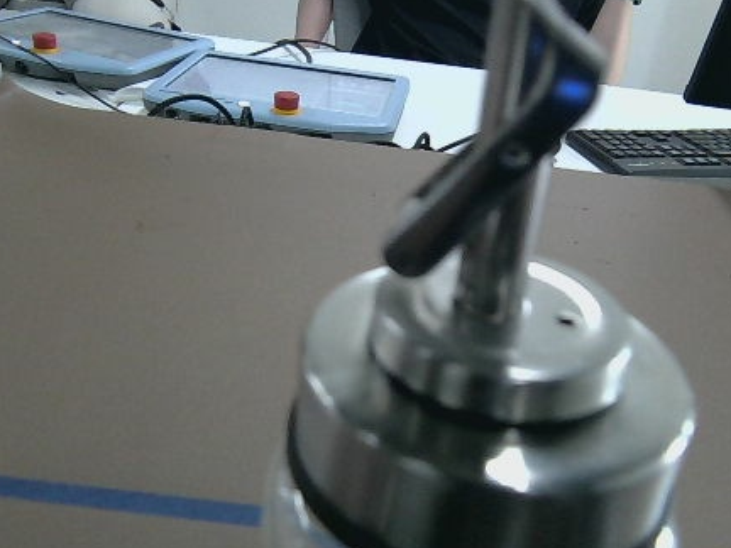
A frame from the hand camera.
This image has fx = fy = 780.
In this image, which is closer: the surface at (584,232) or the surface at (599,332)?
It's the surface at (599,332).
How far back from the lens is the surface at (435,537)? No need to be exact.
That's 9 centimeters.
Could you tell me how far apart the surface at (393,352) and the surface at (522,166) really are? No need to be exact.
About 3 centimeters, straight-line.
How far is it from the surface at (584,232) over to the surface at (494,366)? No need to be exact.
47 centimeters or so.
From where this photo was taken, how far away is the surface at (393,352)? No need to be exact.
Depth: 9 centimeters.
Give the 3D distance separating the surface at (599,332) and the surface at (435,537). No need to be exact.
Close to 3 centimeters.
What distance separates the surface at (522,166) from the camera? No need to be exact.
Approximately 9 centimeters.
